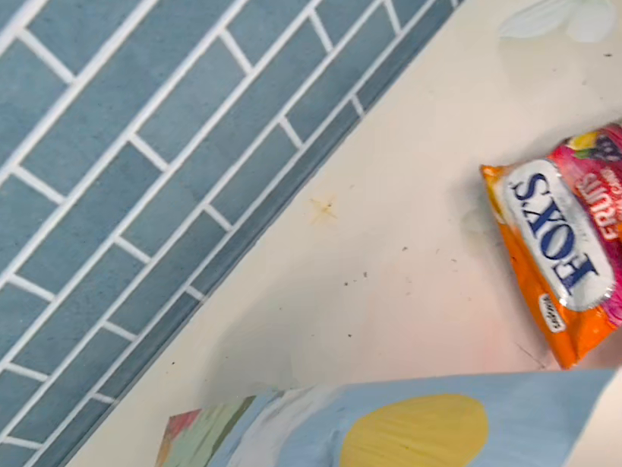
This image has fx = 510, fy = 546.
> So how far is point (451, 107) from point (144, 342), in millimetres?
327
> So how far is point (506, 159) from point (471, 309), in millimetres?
113
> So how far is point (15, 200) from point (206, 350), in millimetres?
169
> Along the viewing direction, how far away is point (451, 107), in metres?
0.429
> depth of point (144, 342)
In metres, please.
0.471
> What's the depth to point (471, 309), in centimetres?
33.5
